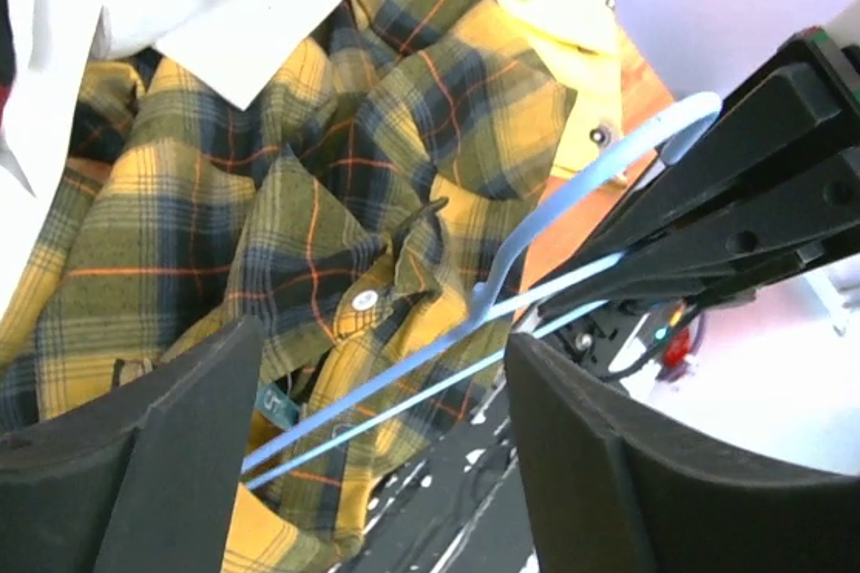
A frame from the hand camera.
<question>The plaid shirt at pixel (x=382, y=167) — how far ahead of the fingertips along the approach axis? Give it in cm. Leave out the unit.</question>
<answer>18.1</answer>
